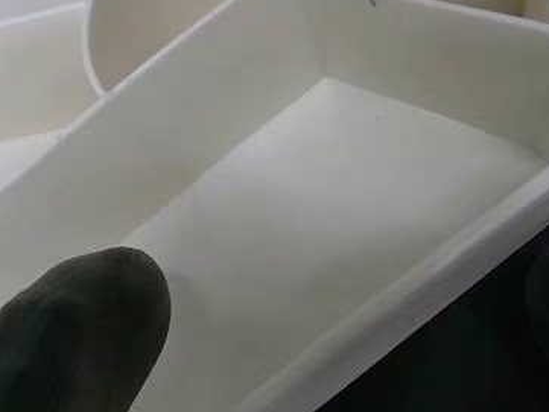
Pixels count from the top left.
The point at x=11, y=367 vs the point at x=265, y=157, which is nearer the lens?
point at x=11, y=367
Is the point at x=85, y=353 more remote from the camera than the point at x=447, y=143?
No.
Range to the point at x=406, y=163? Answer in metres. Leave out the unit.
0.120
